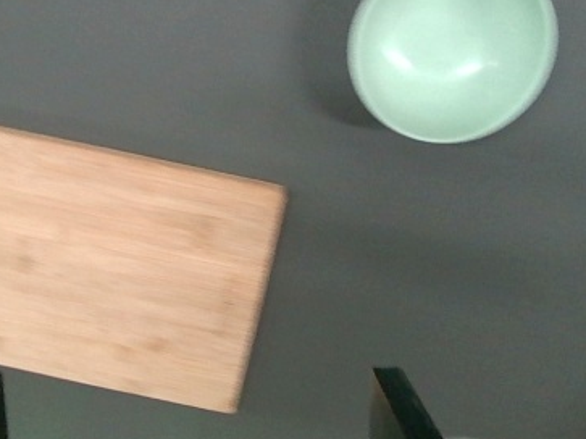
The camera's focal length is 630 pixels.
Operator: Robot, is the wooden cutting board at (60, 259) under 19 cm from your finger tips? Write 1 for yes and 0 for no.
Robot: 0
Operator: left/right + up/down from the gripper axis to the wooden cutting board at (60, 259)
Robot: left: 14.1 cm; down: 4.9 cm
